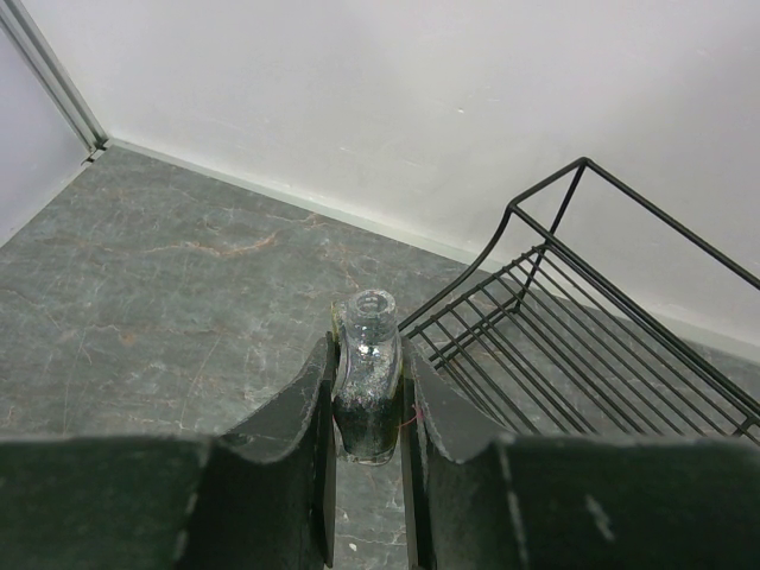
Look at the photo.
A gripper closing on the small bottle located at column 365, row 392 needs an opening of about 0.016 metres.
